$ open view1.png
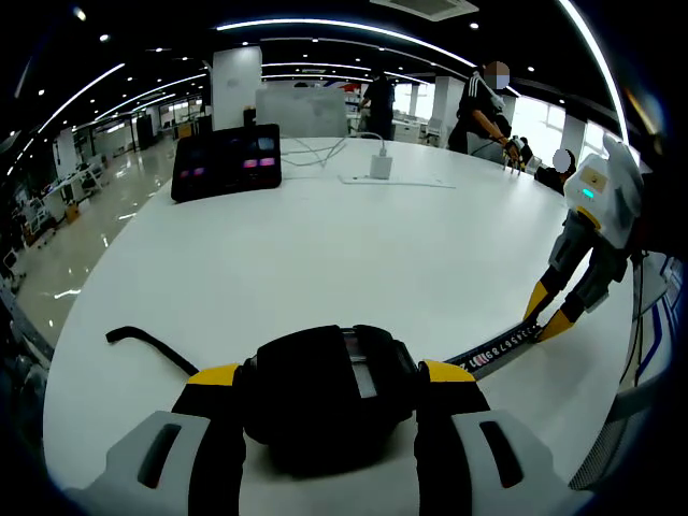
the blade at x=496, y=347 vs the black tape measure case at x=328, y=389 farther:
the blade
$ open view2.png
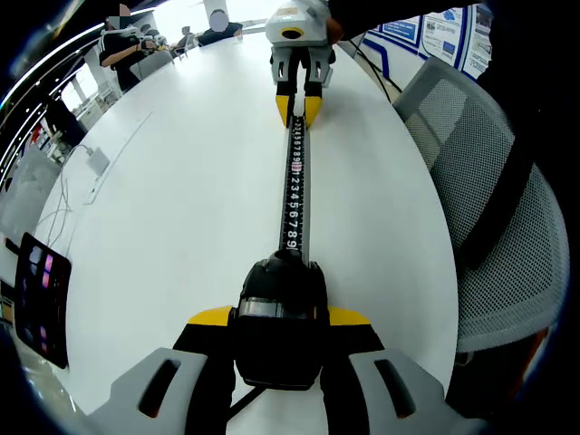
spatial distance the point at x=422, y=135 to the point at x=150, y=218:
46.8 cm
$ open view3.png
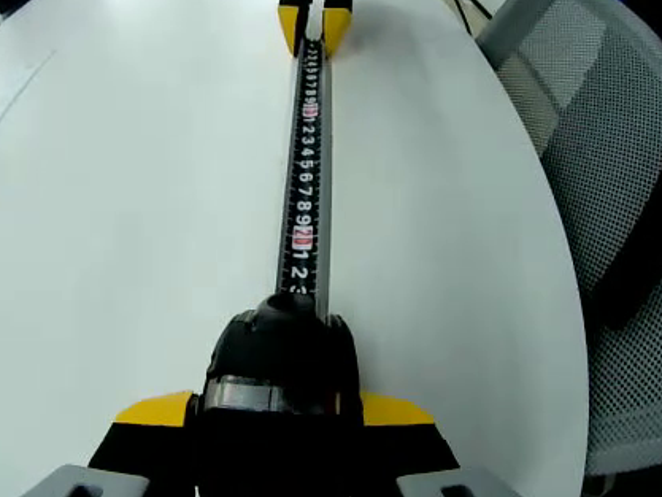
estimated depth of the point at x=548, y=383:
16.9 cm
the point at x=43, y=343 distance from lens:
14.8 cm
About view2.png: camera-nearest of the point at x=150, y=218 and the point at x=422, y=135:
the point at x=150, y=218
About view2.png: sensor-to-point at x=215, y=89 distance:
37.7 cm
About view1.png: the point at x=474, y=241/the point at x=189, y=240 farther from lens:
the point at x=474, y=241
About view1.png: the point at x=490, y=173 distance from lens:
80.7 cm
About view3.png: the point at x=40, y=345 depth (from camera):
14.7 cm
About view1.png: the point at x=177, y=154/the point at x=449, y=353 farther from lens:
the point at x=177, y=154
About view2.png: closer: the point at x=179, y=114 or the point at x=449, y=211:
the point at x=449, y=211
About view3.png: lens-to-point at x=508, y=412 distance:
16.1 cm
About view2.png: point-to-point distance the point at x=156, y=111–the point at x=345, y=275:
56.8 cm
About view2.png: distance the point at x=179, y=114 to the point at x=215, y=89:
12.0 cm
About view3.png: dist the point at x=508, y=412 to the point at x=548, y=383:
3.6 cm
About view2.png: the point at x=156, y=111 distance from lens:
36.9 cm
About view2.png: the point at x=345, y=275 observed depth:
16.8 cm
